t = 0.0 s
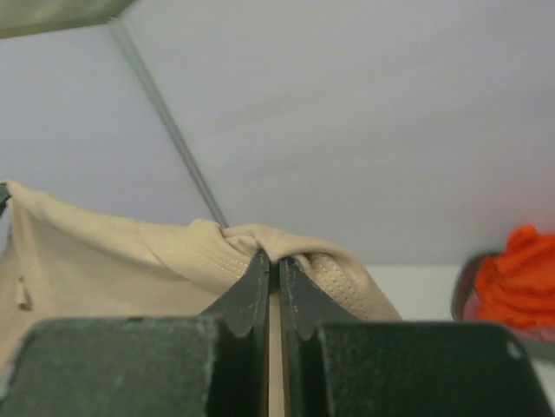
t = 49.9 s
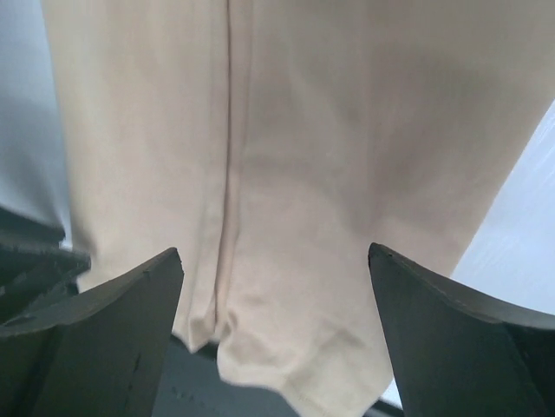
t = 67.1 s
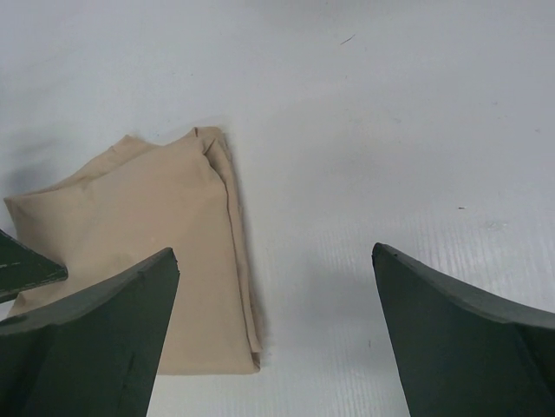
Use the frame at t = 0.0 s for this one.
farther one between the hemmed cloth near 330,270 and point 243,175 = point 243,175
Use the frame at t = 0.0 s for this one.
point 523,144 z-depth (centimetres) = 66.1
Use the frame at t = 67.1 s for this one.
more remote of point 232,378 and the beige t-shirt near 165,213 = beige t-shirt near 165,213
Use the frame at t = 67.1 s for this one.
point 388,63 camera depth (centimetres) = 28.3
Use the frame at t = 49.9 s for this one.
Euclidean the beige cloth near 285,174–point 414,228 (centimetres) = 7.6
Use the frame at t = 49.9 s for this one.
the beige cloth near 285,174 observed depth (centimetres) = 18.7
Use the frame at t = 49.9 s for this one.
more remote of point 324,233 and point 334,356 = point 334,356
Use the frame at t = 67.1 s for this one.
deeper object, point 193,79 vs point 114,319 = point 193,79
